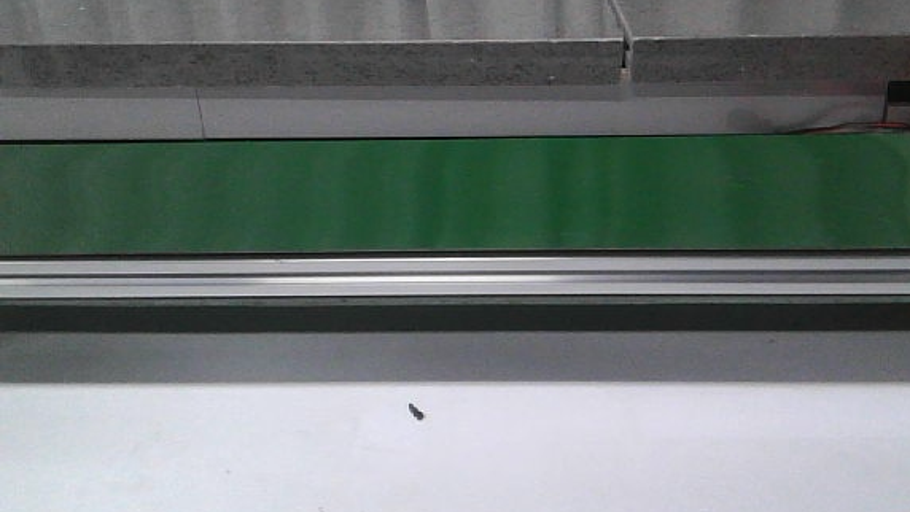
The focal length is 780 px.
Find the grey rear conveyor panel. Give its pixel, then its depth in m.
(315, 112), 0.689 m
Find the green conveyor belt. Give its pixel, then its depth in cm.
(880, 191), 40.6 cm
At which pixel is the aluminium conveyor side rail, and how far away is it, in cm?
(896, 272), 36.2 cm
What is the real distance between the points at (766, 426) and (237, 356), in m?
0.262
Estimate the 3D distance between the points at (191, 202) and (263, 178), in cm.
4.3
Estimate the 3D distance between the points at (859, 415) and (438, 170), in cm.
25.0
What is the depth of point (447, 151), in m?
0.475
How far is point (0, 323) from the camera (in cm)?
43.6
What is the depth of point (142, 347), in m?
0.413
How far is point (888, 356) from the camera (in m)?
0.393
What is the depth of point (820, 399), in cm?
36.4
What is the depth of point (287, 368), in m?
0.395
